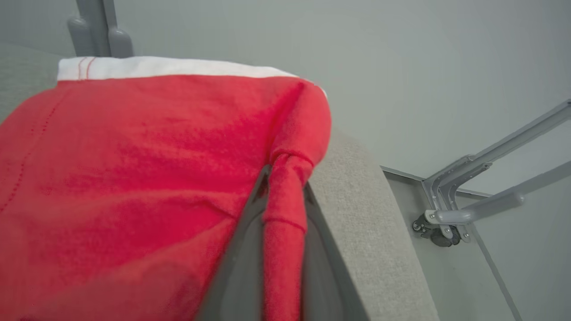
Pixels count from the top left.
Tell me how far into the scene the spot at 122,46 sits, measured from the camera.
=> That's 39.8 centimeters.
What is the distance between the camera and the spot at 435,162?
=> I'd estimate 76.5 centimeters.
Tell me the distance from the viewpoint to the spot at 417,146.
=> Depth: 67.3 centimeters.
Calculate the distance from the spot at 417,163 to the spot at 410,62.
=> They're about 43.3 centimeters apart.
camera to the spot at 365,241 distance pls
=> The camera is 18.2 centimeters from the spot at 365,241.
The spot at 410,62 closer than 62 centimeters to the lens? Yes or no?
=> yes
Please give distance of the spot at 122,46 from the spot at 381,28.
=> approx 48.4 centimeters
